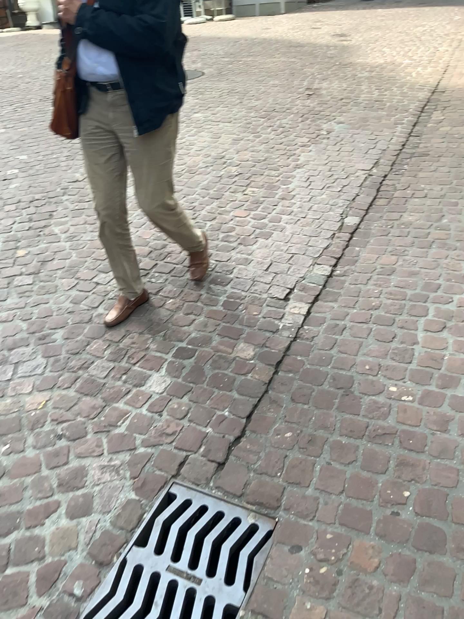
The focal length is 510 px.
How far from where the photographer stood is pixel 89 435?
5.98ft

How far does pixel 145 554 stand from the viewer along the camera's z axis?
4.87ft

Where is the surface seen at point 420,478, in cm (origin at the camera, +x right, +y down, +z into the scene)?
(57, 53, 155)

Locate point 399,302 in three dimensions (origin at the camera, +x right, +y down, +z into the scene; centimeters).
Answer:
(76, 0, 231)

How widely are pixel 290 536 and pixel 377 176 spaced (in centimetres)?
273

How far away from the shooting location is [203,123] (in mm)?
4820

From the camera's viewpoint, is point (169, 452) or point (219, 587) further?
point (169, 452)

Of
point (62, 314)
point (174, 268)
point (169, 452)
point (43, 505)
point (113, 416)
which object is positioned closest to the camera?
point (43, 505)

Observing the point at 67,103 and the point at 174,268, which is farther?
the point at 174,268

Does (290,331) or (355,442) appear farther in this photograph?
(290,331)

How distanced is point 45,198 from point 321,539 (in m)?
3.02

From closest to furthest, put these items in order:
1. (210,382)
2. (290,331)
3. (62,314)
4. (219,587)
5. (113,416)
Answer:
(219,587)
(113,416)
(210,382)
(290,331)
(62,314)

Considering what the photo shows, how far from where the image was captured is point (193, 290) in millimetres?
2529

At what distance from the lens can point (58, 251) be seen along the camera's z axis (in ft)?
9.73

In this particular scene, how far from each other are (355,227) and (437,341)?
1.12 meters

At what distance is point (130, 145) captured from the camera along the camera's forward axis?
2068 millimetres

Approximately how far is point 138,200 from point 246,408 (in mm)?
999

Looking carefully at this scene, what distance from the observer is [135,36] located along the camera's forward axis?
6.05ft

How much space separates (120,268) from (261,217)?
1108mm

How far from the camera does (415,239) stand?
2783 millimetres

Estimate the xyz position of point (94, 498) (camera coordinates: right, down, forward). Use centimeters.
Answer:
(-43, 61, 162)

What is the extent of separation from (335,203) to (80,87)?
5.83ft

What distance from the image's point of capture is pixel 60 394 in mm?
2000
